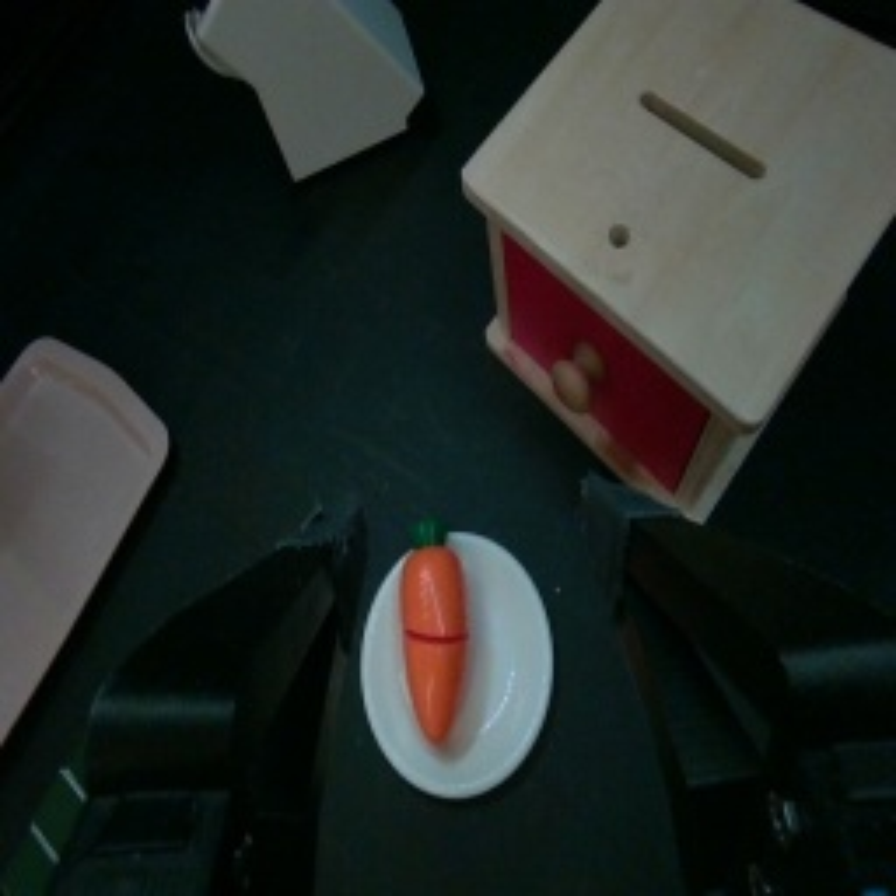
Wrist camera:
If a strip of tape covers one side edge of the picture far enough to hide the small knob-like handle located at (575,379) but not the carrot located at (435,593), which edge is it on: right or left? right
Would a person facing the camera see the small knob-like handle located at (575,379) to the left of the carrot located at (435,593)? yes
